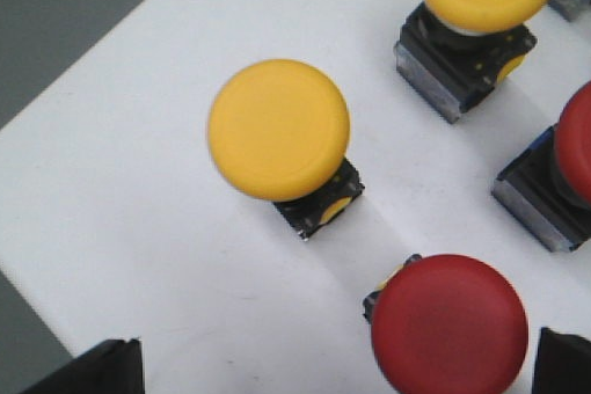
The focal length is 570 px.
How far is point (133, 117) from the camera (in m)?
0.229
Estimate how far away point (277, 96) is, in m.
0.148
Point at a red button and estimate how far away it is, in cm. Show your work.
Position in the image: (449, 327)
Edges: (380, 367), (518, 299)
Apparent size = sqrt((518 - 380)^2 + (367 - 299)^2) = 154 px
True size: about 3.8 cm
Depth = focal length * true size / apparent size = 570 * 3.8 / 154 = 14.1 cm
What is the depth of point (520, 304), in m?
0.141
